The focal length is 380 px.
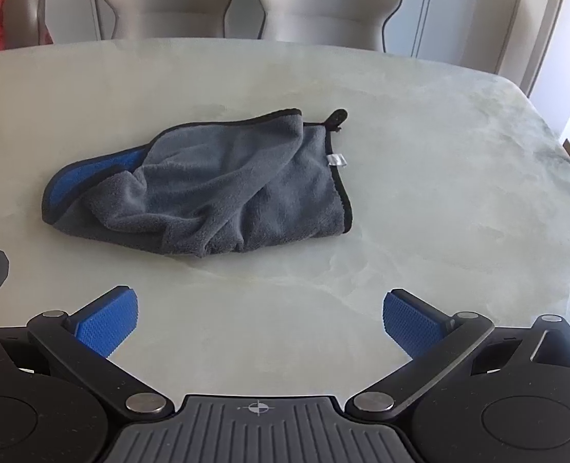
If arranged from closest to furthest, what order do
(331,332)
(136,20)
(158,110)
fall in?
(331,332) → (158,110) → (136,20)

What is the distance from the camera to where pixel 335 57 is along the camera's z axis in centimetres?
59.4

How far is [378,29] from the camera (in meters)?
1.054

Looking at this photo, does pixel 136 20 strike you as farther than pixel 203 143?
Yes

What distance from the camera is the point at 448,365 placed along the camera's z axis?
7.1 cm

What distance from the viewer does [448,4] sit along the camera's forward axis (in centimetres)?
113.8

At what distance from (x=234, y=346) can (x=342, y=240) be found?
5.39 inches

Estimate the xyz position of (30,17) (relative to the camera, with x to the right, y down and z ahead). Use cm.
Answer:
(-72.6, -60.0, 79.1)

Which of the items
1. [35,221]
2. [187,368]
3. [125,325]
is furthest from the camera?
[35,221]

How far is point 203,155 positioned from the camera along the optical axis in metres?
0.381

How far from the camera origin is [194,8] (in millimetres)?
1010

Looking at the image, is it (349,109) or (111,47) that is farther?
(111,47)

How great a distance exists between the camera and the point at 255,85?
51.2 cm

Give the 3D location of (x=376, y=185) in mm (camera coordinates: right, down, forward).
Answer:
(96, -48, 394)

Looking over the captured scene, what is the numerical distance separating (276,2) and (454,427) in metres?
1.195

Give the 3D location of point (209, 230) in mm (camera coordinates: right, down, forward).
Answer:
(-60, -1, 305)

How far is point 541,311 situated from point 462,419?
0.331m

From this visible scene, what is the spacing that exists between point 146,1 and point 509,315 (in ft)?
4.032

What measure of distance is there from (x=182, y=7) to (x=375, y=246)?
3.451 feet

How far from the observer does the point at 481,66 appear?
1314mm

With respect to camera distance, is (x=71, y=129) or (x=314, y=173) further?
(x=71, y=129)

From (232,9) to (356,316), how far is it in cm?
122.2

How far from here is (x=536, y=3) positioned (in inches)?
37.74
